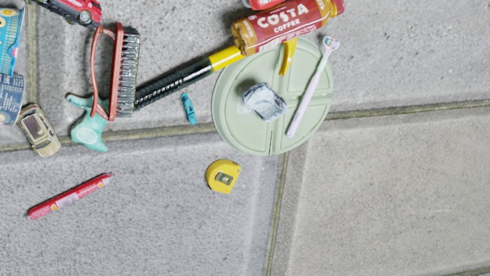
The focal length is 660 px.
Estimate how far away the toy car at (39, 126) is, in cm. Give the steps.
Edges: (24, 106), (52, 154)
Physical size across the line of sight ≈ 8.5 cm
Size in the image = sqrt((52 - 24)^2 + (154 - 106)^2) = 56 px
Depth = focal length * physical size / size in the image = 660 * 8.5 / 56 = 100.2 cm
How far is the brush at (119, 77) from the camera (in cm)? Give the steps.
Edges: (117, 22), (109, 121)
Physical size across the line of sight ≈ 14.6 cm
Size in the image = sqrt((117 - 109)^2 + (121 - 22)^2) = 99 px
Depth = focal length * physical size / size in the image = 660 * 14.6 / 99 = 97.3 cm
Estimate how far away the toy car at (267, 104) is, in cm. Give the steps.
Edges: (249, 87), (280, 116)
Physical size across the line of sight ≈ 6.9 cm
Size in the image = sqrt((280 - 249)^2 + (116 - 87)^2) = 42 px
Depth = focal length * physical size / size in the image = 660 * 6.9 / 42 = 108.4 cm
